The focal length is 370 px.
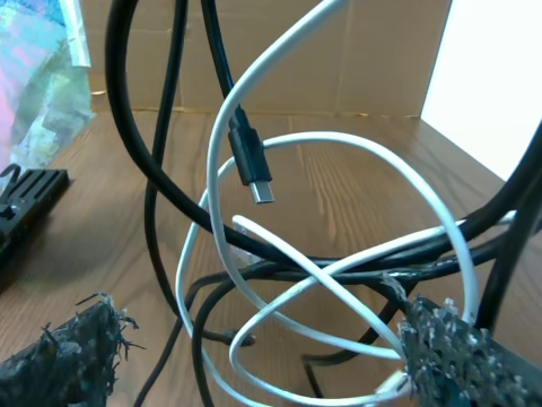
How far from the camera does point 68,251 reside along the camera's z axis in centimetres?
42.5

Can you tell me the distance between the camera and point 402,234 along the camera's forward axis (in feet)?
1.631

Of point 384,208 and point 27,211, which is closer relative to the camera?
point 27,211

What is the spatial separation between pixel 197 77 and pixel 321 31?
299mm

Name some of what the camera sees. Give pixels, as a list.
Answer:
- white cord (333, 284)

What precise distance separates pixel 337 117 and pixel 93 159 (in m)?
0.567

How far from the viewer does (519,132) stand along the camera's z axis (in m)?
0.627

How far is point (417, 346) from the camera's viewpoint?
88 mm

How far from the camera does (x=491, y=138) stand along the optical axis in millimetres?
691

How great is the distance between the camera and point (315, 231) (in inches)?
19.38

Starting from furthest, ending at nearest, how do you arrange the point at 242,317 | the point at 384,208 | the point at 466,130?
the point at 466,130 > the point at 384,208 > the point at 242,317

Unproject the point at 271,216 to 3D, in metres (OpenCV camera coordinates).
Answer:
(0.000, 0.018, 0.516)

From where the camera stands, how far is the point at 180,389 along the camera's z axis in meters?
0.293

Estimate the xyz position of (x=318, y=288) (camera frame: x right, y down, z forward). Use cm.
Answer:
(5.1, 9.2, 40.0)

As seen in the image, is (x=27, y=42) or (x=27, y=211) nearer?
(x=27, y=211)

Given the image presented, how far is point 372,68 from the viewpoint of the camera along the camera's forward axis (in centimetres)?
86.9

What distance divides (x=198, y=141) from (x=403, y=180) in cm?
39.2

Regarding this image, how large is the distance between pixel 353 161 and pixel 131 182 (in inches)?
15.60
